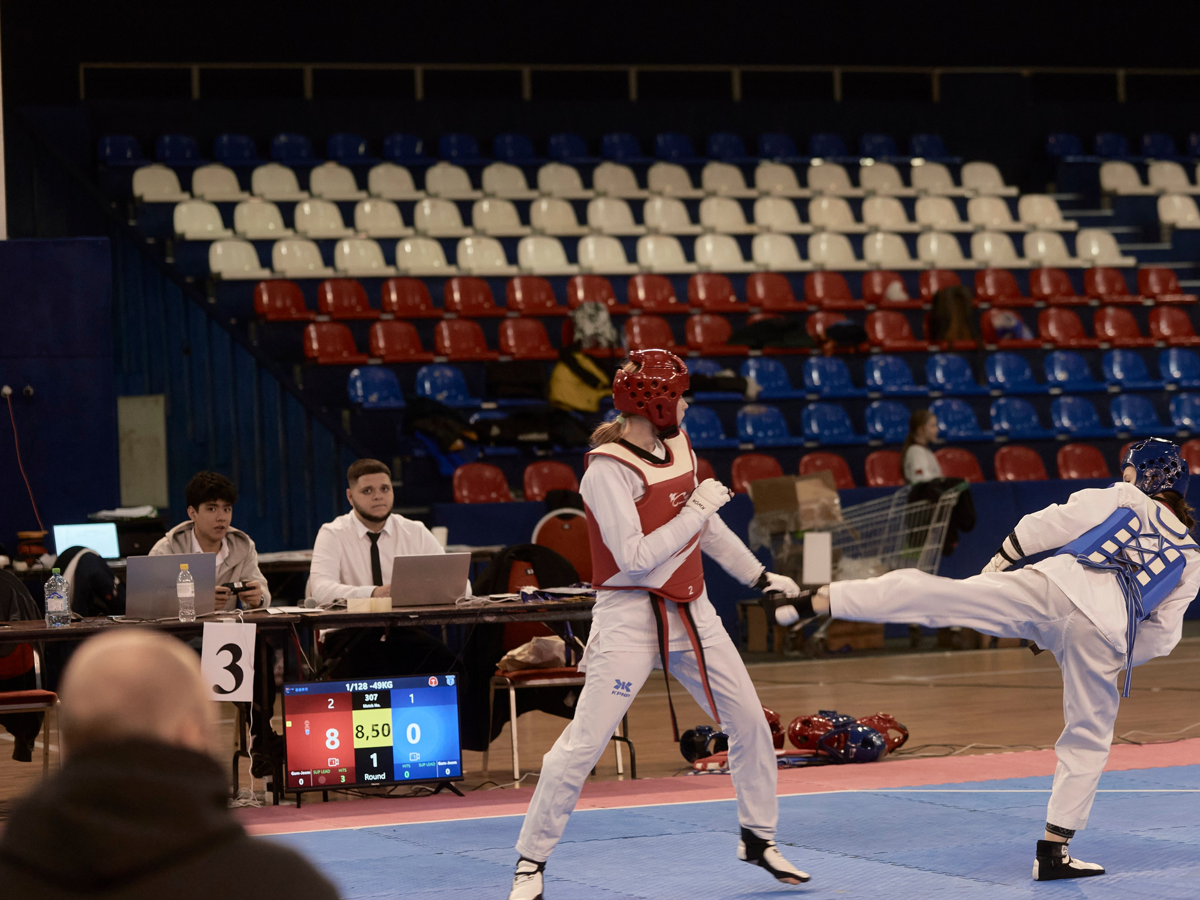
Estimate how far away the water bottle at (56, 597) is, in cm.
1580.0
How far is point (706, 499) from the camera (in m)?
12.555
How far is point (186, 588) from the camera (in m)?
15.318
